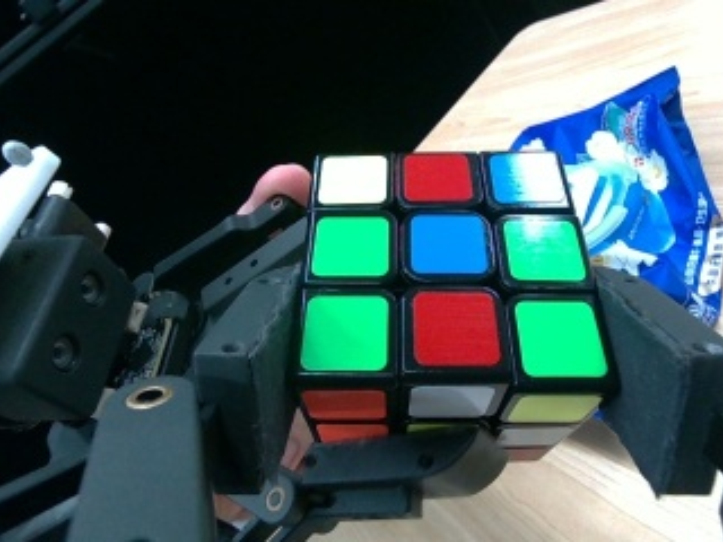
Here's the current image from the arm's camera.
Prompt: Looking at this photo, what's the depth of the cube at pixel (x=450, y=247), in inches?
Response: approx. 3.7 in

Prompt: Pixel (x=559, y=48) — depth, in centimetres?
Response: approx. 50.9 cm

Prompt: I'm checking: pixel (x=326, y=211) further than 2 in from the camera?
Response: yes

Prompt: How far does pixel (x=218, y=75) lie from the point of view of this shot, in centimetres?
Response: approx. 104.1 cm

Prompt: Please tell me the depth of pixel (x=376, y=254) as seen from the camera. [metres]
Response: approx. 0.111 m

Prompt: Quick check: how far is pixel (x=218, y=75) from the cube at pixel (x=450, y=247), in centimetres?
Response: approx. 107.5 cm

